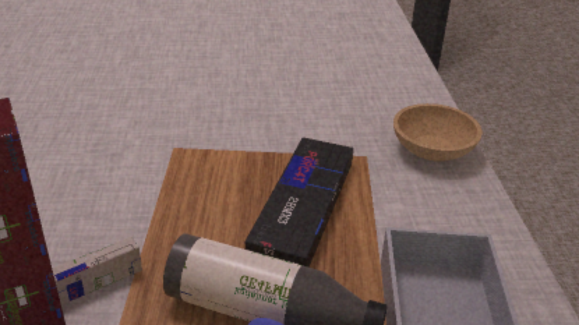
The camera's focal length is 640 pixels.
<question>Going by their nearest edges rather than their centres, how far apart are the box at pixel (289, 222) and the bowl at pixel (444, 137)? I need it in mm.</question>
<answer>49</answer>
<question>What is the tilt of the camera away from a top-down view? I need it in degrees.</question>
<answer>53</answer>
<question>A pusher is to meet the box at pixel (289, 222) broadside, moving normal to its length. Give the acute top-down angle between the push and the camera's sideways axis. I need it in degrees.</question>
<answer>16</answer>
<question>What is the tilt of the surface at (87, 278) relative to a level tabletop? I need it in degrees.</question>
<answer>89</answer>
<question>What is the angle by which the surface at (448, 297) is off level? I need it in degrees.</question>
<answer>0</answer>
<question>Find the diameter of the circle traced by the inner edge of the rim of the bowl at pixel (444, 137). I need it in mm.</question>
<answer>80</answer>
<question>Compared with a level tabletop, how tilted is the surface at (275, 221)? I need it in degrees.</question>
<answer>0</answer>
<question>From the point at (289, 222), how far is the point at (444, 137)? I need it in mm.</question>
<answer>237</answer>
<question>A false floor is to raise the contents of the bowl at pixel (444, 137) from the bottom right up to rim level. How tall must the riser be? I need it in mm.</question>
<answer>27</answer>
